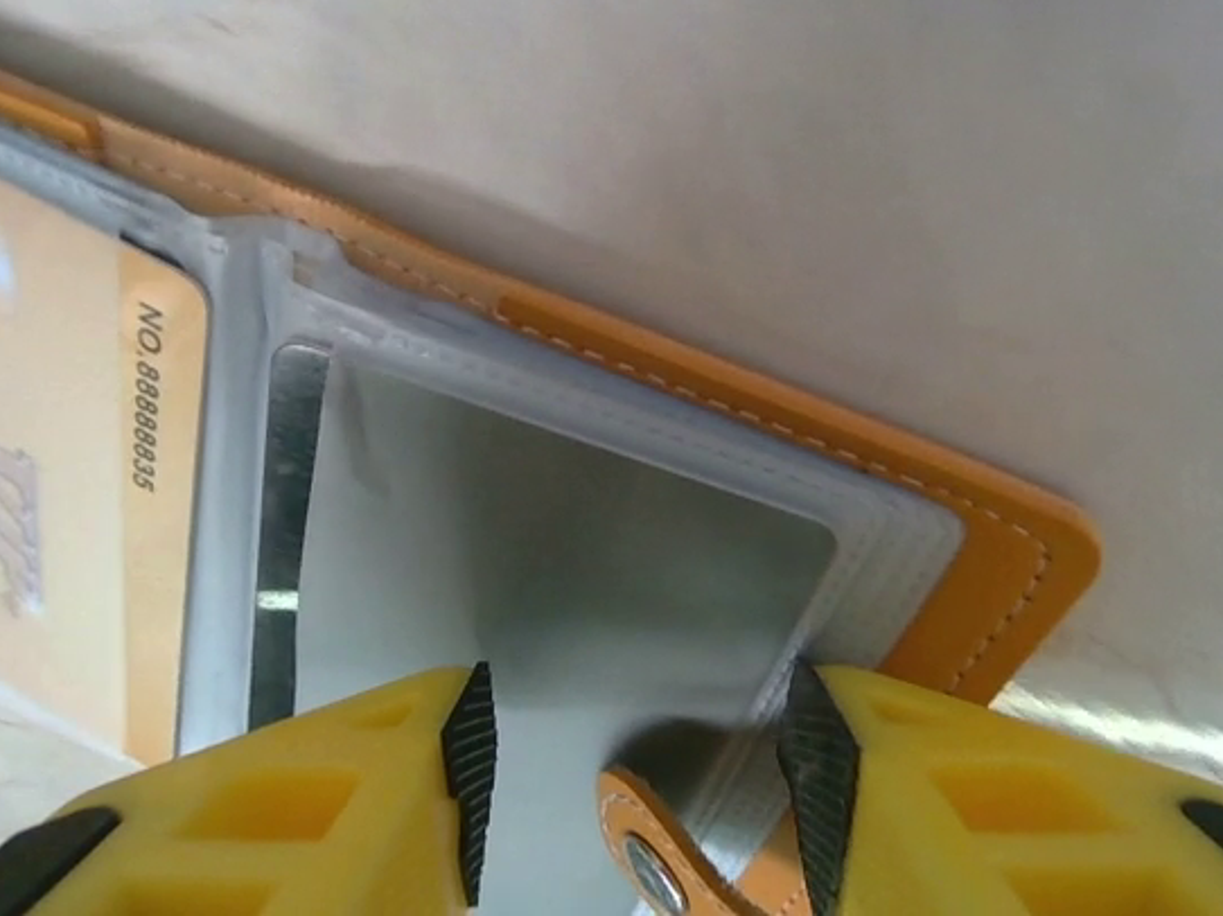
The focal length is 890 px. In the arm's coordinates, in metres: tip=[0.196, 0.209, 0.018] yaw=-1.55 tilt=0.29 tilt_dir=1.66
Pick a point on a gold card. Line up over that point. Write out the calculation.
Gold card: at (57, 335)
Going straight down, the gripper lands at: (643, 702)
Error right in the picture ≈ -0.065 m
Error up in the picture ≈ 0.035 m
Picture right, in the arm's axes = (cos(yaw), sin(yaw)) = (cos(-1.55), sin(-1.55)) = (0.021, -1.000)
Picture up, in the arm's axes = (-sin(yaw), cos(yaw)) = (1.000, 0.021)
Move = error right * picture right + error up * picture up = -0.065 * (0.021, -1.000) + 0.035 * (1.000, 0.021) = (0.034, 0.066) m
New position = tip + move = (0.196, 0.209) + (0.034, 0.066) = (0.230, 0.275) m
Length of the move = sqrt(0.034^2 + 0.066^2) = 0.074 m
Already lined up (within 0.02 m)? 0.074 >= 0.02, so no
